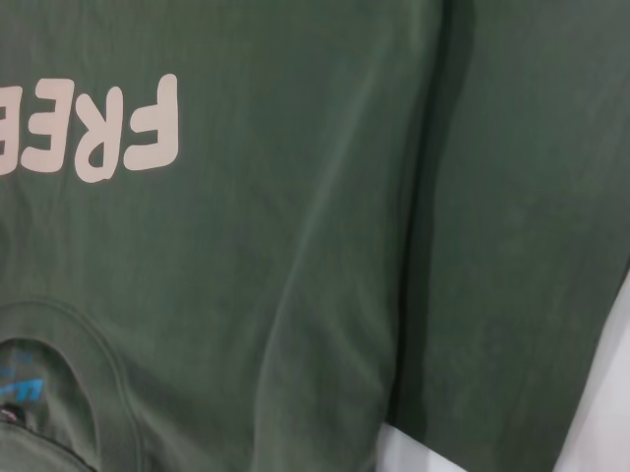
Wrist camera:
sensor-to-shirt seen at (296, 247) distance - 10.3 inches.
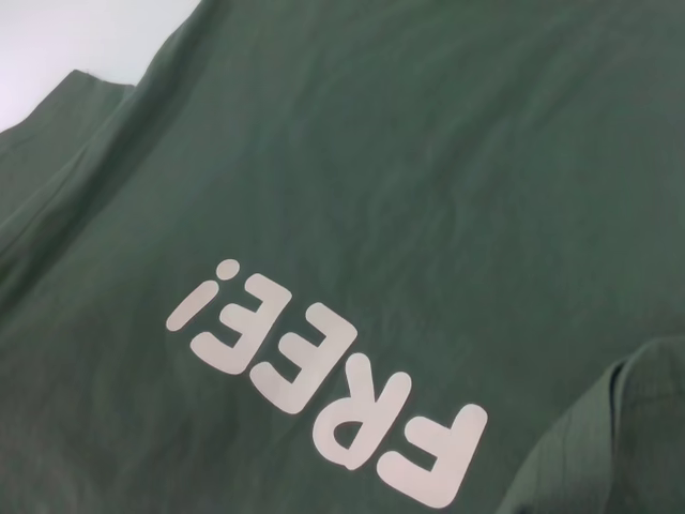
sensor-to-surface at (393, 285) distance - 13.0 inches.
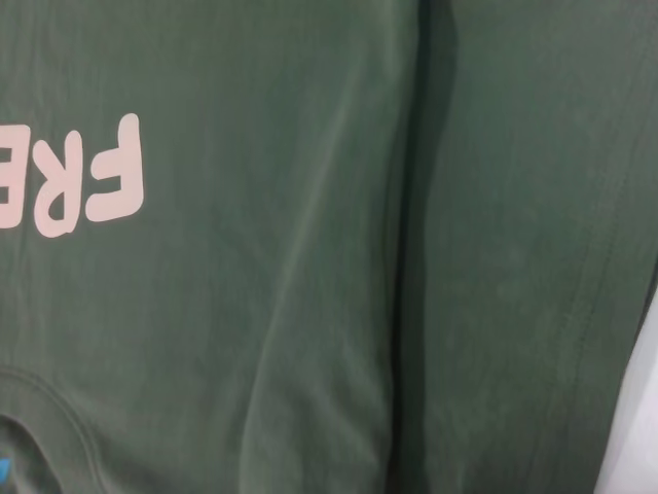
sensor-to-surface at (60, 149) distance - 12.3 inches.
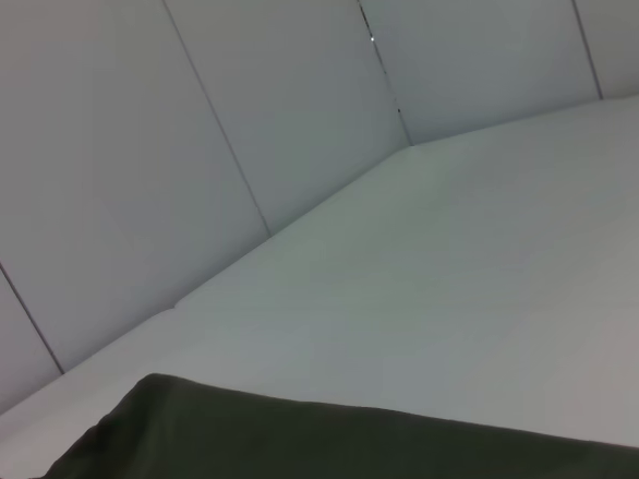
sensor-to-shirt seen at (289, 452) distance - 17.8 inches.
